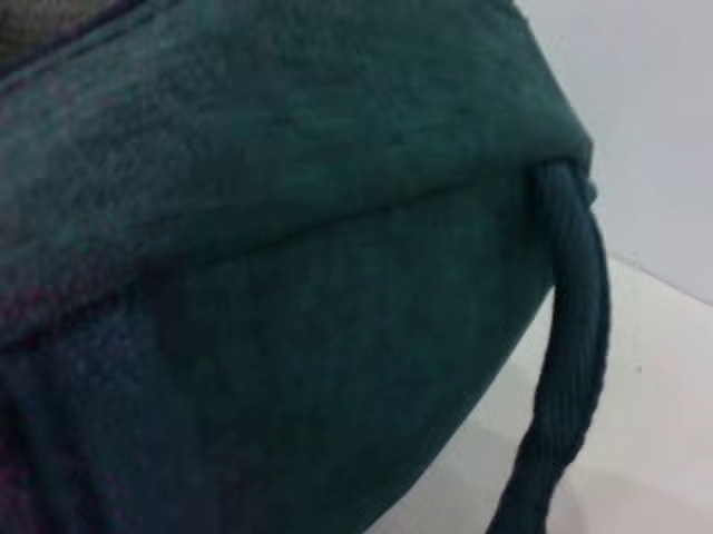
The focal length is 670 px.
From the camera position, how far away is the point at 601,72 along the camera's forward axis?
0.403 metres

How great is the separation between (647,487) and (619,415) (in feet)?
0.142

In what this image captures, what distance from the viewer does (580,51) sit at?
40.9 cm

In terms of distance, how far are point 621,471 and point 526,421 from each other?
0.141ft

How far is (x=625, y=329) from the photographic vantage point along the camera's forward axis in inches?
14.70

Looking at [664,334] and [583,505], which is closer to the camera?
[583,505]

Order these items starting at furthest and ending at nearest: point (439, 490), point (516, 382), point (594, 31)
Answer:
point (594, 31) > point (516, 382) > point (439, 490)

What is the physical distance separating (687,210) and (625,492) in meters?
0.186

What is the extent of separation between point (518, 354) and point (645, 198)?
0.449 ft

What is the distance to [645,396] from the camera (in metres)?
0.326

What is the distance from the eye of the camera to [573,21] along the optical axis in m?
0.406

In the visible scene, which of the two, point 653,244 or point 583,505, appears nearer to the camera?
point 583,505

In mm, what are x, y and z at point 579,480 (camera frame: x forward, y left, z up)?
(276, -88, -85)

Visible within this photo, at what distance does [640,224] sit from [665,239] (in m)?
0.018

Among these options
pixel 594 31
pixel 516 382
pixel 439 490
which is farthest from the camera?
pixel 594 31

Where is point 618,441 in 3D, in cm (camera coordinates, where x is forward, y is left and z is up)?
(29.8, -11.1, -7.5)

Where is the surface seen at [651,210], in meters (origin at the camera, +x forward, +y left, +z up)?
(0.407, -0.172, 0.036)

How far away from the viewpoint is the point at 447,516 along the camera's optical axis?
25.1 cm

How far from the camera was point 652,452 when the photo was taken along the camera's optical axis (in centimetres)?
29.3

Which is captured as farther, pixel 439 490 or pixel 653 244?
pixel 653 244

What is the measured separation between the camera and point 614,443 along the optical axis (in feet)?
0.973

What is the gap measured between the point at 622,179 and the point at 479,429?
20.3cm

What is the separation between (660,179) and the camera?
0.395m
